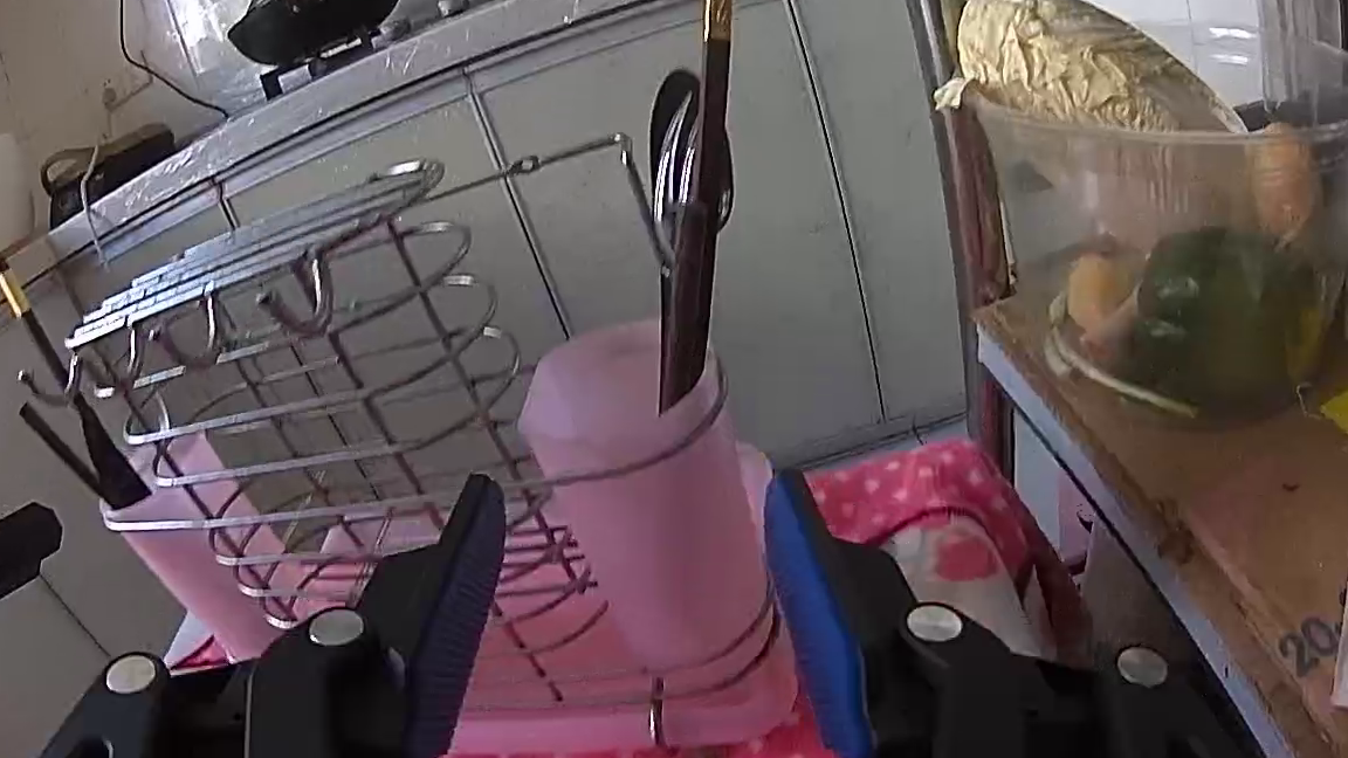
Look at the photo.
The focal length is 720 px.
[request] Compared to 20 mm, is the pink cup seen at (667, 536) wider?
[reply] yep
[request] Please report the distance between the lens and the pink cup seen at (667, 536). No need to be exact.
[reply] 207 mm
